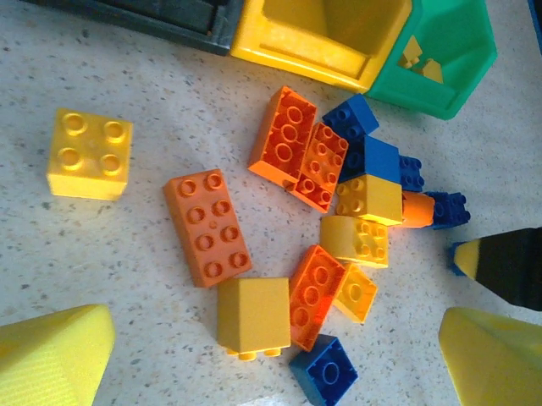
Which horizontal direction does the square yellow brick located at (90, 154) take toward the long orange brick located at (207, 227) in this image, right or left? Answer in JSON.
=> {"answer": "right"}
To avoid the square yellow brick located at (90, 154), does the gripper need to move down or up in the image? Answer in JSON.
=> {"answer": "down"}
Toward the long orange brick located at (207, 227) in the image: is the square yellow brick located at (90, 154) moved up or down? Answer in JSON.
=> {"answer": "down"}
